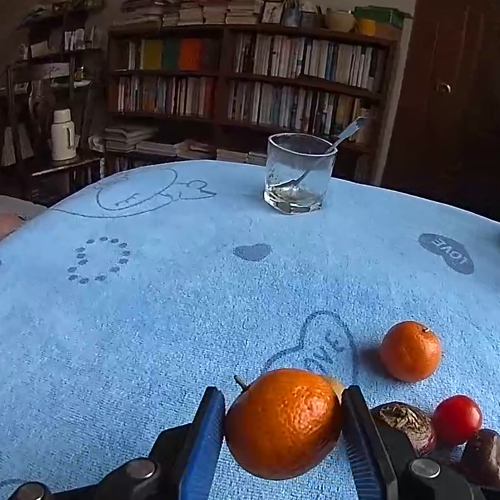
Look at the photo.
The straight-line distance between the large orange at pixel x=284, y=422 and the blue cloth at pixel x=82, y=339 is seventeen centimetres.
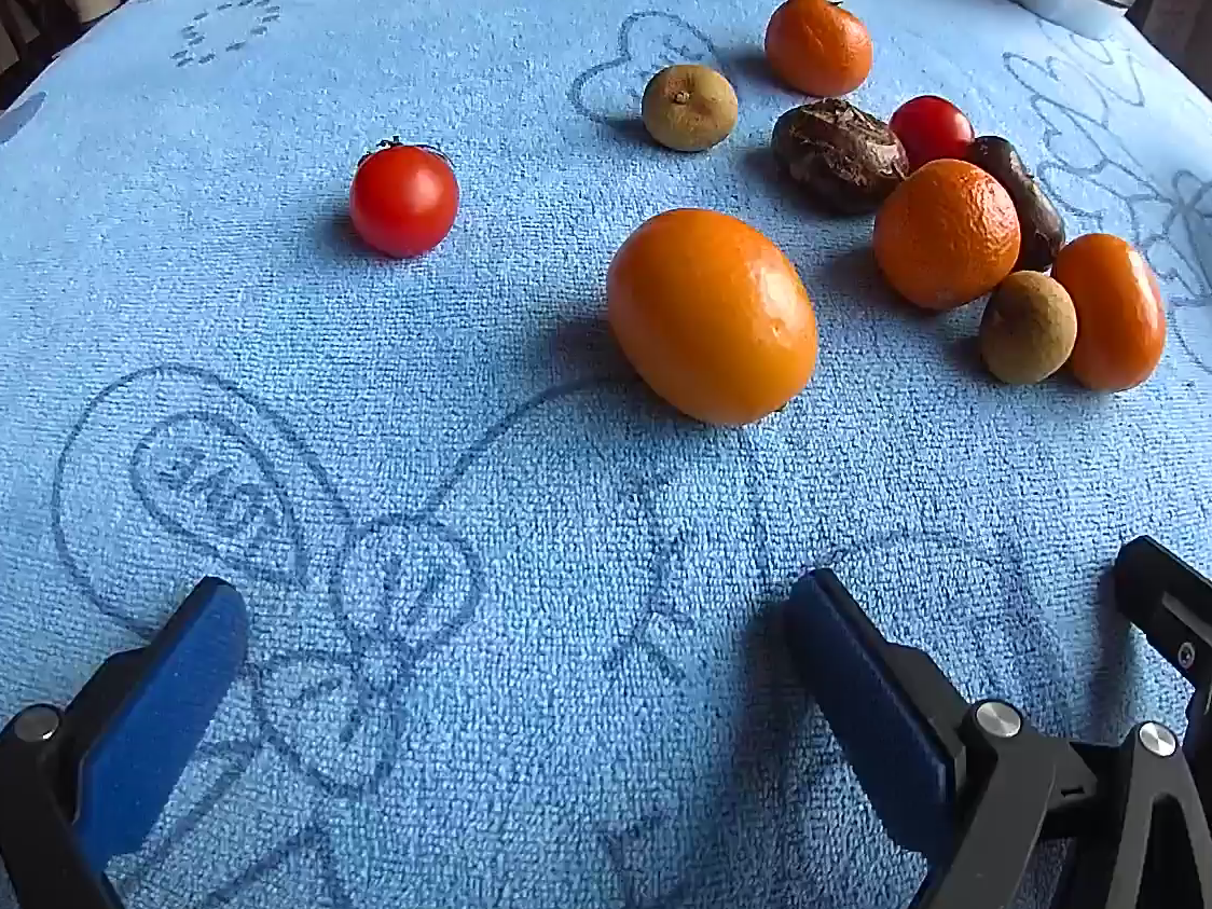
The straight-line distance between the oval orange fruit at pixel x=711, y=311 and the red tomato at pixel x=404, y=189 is eight centimetres.
